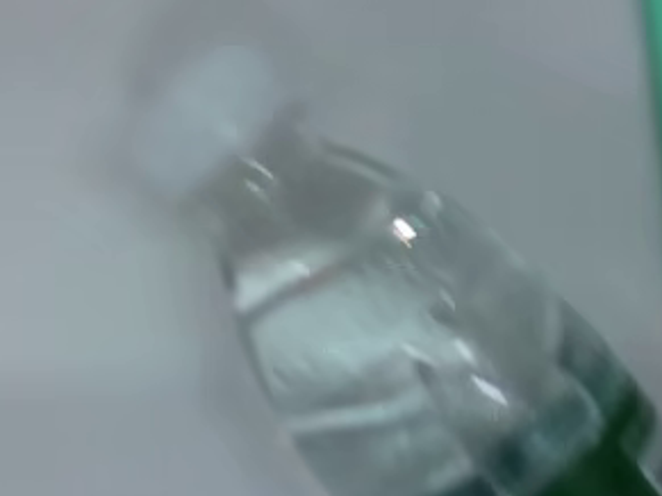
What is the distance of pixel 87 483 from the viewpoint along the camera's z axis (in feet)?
0.916

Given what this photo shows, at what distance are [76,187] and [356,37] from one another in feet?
0.231

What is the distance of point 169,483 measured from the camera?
283mm

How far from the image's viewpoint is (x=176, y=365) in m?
0.287

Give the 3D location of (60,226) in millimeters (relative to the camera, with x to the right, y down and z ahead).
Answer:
(-56, -4, 286)

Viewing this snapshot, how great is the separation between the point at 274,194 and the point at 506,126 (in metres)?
0.059

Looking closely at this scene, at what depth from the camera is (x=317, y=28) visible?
0.305 metres

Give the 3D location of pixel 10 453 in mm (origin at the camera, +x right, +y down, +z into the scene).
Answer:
(-64, 41, 276)

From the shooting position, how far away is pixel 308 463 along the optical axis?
278 millimetres

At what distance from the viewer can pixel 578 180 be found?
12.40 inches

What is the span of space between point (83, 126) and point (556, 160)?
0.348 ft

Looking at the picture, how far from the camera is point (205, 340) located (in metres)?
0.289

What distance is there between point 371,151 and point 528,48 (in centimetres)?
4.6

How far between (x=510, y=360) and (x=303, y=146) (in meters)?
0.072

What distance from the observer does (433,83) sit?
31.0 cm

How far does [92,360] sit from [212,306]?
0.027 m

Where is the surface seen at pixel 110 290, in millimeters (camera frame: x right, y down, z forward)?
(-46, 9, 286)

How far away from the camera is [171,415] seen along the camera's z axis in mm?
285
